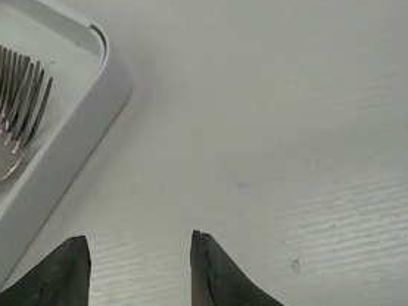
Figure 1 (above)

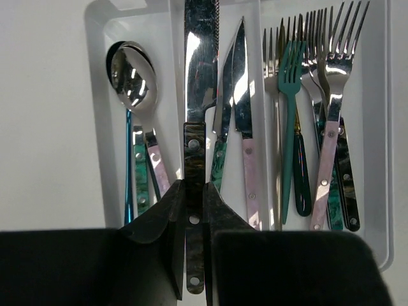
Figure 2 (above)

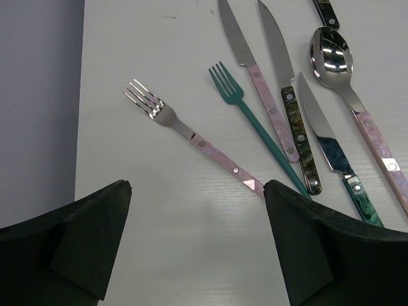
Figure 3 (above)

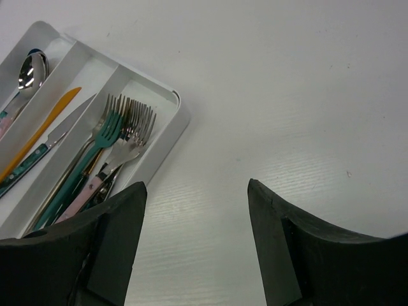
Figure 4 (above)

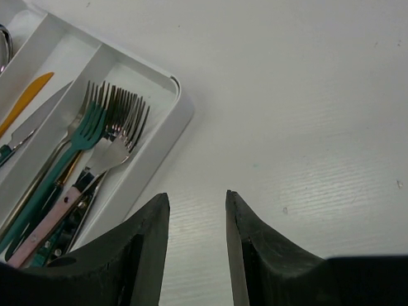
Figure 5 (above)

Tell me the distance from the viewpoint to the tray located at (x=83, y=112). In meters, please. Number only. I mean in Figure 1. 0.268
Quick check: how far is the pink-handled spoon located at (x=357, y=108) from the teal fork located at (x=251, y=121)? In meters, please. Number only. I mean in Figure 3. 0.105
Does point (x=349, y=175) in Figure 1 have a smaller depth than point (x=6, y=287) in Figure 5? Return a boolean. False
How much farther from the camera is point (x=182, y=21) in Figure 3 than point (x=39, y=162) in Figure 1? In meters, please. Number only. 0.053
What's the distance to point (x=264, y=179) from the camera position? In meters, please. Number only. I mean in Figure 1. 0.283
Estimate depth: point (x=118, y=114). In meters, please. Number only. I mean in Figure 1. 0.301
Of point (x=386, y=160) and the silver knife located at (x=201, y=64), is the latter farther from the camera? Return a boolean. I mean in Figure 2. False
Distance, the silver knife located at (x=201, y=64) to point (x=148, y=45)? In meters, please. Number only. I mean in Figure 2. 0.154
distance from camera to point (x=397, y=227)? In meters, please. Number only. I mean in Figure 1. 0.269
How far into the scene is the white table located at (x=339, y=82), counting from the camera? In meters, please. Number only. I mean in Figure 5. 0.285
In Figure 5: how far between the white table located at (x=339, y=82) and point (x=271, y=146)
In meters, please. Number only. 0.082
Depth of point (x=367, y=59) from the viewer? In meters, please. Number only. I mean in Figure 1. 0.292
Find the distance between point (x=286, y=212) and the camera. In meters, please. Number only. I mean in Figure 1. 0.277
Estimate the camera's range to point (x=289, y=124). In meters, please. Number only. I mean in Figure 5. 0.285
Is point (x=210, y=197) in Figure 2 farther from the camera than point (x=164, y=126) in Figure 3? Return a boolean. False
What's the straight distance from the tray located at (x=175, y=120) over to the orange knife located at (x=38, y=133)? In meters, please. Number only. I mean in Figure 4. 0.202
